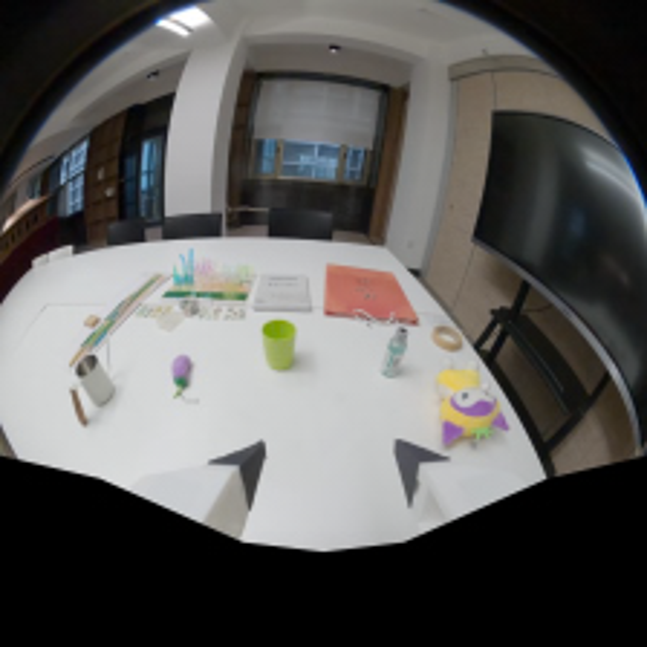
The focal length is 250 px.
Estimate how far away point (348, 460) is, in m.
0.378
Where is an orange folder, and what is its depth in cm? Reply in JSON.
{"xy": [368, 293], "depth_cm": 85.9}
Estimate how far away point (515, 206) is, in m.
1.025
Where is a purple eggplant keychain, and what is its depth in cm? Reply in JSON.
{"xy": [183, 374], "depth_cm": 45.3}
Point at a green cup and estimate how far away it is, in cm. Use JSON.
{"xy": [278, 345], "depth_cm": 48.6}
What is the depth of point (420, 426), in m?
0.446
